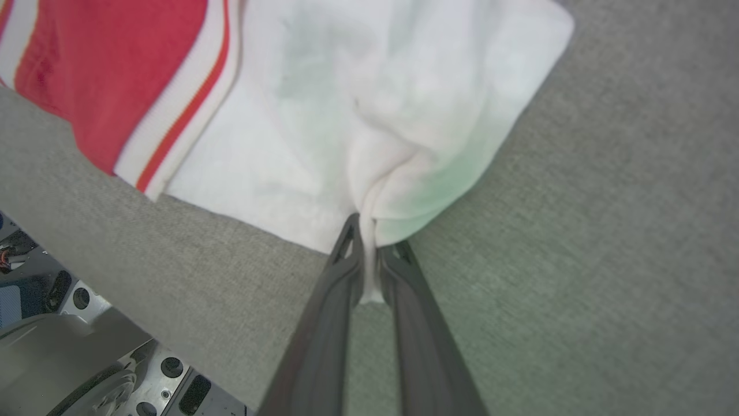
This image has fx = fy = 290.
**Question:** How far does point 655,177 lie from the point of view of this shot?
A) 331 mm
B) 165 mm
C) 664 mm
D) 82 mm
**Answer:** D)

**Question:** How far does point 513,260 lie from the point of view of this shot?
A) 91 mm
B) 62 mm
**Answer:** A)

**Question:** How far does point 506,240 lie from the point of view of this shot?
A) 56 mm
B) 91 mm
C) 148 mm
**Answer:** B)

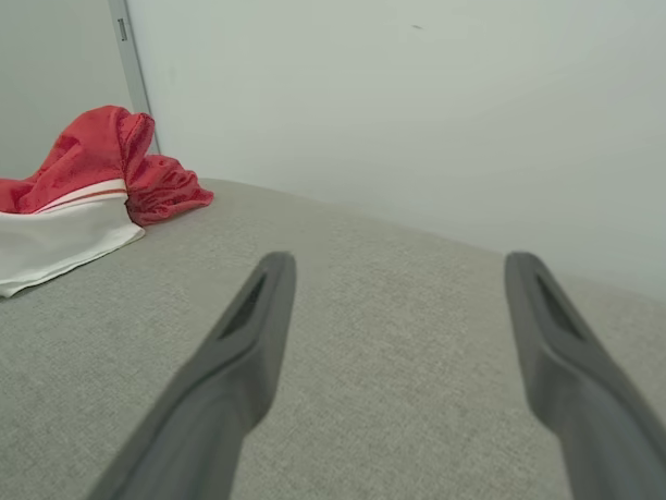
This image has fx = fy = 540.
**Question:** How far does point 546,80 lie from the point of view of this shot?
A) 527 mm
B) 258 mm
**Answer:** A)

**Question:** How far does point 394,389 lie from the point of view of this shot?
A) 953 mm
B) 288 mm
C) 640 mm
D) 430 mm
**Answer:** B)

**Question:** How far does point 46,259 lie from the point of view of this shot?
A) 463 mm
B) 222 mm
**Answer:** A)

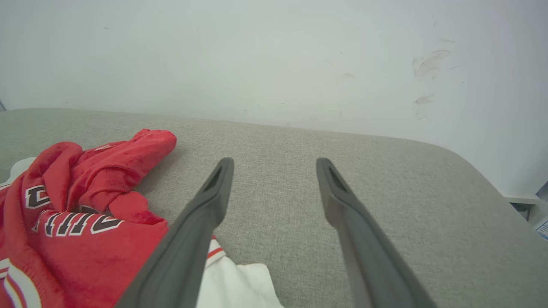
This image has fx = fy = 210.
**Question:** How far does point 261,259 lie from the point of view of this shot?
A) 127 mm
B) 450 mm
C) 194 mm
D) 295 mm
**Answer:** C)

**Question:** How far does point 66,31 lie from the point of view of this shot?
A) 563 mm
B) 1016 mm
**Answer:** A)

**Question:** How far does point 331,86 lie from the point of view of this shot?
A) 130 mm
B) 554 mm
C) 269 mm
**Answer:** B)

